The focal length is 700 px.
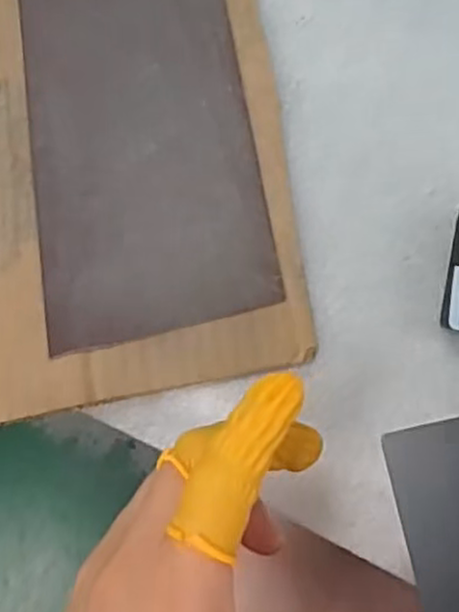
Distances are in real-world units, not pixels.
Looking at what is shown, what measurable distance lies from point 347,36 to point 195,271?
0.139 metres

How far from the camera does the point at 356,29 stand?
327 mm

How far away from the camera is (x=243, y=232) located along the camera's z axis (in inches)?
11.77

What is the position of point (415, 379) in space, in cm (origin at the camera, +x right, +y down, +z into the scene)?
(7.6, 2.9, 28.9)

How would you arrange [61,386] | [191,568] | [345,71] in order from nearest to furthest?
[191,568], [61,386], [345,71]

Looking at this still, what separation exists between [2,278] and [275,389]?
14.1cm

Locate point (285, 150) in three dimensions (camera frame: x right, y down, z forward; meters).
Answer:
(0.026, -0.071, 0.311)

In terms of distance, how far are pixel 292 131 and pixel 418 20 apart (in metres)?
0.089

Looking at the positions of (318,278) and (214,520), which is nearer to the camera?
(214,520)

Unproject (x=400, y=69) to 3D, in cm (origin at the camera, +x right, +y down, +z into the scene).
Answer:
(8.2, -11.3, 32.4)

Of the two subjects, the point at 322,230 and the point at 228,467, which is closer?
the point at 228,467

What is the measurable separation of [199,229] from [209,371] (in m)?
0.060

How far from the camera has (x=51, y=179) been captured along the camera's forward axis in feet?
0.992

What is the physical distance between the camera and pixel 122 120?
1.012ft

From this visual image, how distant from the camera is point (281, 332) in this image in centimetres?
29.1

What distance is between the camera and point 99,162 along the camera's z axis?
1.000ft

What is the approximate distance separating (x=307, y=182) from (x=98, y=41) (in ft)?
0.382

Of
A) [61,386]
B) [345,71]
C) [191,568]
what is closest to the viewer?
[191,568]

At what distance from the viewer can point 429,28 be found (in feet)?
1.077

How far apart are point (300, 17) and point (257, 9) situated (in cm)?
2.1

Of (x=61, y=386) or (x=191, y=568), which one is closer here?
(x=191, y=568)

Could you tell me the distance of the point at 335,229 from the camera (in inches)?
11.96

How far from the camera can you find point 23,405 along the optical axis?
0.930 ft
